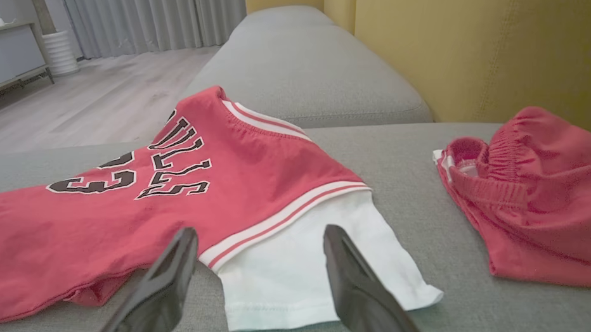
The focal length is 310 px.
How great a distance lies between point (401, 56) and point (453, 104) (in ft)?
1.021

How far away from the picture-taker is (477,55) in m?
0.560

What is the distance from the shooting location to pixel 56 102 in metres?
2.061

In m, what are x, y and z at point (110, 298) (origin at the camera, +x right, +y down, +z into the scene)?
(-0.126, 0.089, 0.188)

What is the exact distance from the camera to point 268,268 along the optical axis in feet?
0.677

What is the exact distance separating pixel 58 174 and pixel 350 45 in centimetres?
90.3

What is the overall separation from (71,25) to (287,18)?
9.873 feet

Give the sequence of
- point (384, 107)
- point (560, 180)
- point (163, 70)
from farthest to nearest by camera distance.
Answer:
point (163, 70) → point (384, 107) → point (560, 180)

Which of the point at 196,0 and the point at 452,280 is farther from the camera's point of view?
the point at 196,0

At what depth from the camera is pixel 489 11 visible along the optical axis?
1.738 ft

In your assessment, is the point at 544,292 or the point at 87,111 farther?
the point at 87,111

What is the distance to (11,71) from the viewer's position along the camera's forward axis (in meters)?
2.119

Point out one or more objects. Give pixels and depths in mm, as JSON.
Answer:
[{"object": "garment", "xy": [294, 268], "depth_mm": 208}]

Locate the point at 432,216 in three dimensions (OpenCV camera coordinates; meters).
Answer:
(0.111, 0.042, 0.265)

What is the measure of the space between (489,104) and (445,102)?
0.285 feet

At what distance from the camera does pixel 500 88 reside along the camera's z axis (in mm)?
546

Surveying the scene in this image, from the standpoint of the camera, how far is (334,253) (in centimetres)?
9.4

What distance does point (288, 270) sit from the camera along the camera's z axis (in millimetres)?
206
